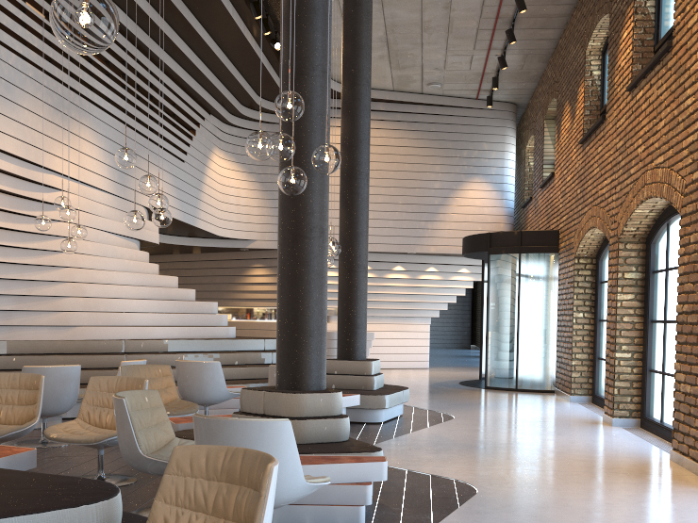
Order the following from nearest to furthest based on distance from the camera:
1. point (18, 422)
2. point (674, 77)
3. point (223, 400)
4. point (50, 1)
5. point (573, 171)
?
point (18, 422) → point (674, 77) → point (223, 400) → point (50, 1) → point (573, 171)

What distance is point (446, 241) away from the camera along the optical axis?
1882 cm

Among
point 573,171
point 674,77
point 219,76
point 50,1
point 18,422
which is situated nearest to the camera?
point 18,422

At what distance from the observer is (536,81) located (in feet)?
57.7

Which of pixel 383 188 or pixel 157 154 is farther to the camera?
pixel 383 188

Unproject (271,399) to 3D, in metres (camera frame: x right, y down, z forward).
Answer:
(-0.55, 0.98, 5.85)

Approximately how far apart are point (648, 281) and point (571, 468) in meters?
3.55

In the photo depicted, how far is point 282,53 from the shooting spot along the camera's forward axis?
6.23 meters

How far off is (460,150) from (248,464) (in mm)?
16595

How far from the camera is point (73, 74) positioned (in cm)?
1045

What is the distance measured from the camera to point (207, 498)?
9.84 ft

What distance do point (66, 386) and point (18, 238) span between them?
261cm

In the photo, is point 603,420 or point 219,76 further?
point 219,76

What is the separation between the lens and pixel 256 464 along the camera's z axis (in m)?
2.93

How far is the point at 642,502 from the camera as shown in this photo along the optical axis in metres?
5.61

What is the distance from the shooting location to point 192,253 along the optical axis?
65.6 ft

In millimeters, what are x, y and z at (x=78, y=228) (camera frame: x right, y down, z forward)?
(-2805, -335, 8709)

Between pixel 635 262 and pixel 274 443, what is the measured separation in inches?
277

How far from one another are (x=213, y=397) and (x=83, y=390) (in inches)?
72.4

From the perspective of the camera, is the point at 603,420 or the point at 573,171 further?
the point at 573,171

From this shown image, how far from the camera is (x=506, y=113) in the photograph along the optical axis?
19194 millimetres

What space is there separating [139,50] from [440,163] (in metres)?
7.99

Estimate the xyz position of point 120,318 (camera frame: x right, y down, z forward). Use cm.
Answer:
(-296, 75, 1075)
